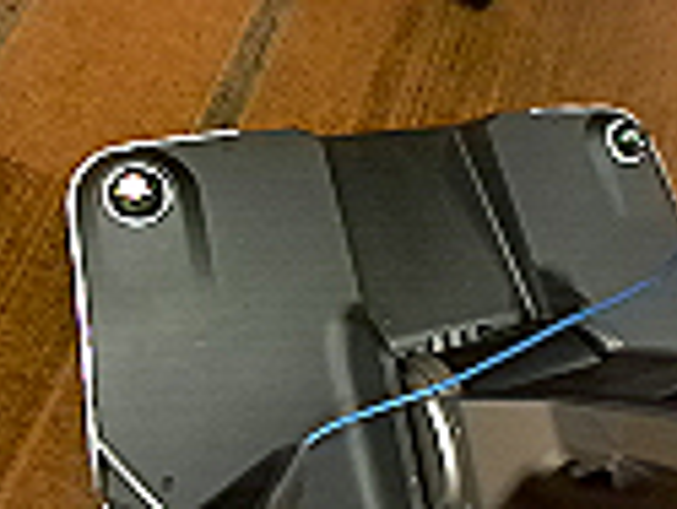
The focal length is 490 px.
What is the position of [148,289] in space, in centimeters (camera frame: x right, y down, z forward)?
(-15.6, 2.9, 41.9)

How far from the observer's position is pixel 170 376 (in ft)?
1.357

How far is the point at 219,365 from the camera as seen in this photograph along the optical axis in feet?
1.387

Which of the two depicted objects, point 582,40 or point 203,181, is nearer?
point 203,181

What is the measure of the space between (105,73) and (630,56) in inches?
39.41

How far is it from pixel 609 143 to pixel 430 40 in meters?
0.442

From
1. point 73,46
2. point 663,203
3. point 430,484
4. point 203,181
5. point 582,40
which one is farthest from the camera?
point 582,40

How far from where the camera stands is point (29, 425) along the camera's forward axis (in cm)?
62.6

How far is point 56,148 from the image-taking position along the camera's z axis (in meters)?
0.698

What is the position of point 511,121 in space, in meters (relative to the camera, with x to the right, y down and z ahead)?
(0.195, -0.150, 0.540)

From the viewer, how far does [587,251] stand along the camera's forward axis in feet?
1.712

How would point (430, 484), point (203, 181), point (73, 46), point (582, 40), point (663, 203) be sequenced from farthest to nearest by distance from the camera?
1. point (582, 40)
2. point (73, 46)
3. point (663, 203)
4. point (203, 181)
5. point (430, 484)

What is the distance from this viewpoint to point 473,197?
54.1 cm

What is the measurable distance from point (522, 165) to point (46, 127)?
0.635m

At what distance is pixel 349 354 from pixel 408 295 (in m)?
0.095

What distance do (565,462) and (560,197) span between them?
1.129 ft

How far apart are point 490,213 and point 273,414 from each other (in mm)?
303

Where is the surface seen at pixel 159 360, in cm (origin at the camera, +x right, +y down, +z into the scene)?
(-14.6, 8.7, 41.4)

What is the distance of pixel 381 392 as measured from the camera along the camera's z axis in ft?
1.337

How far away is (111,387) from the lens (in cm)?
40.4

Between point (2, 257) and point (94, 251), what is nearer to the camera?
point (94, 251)

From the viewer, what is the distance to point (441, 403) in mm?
346

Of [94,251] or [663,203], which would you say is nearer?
[94,251]
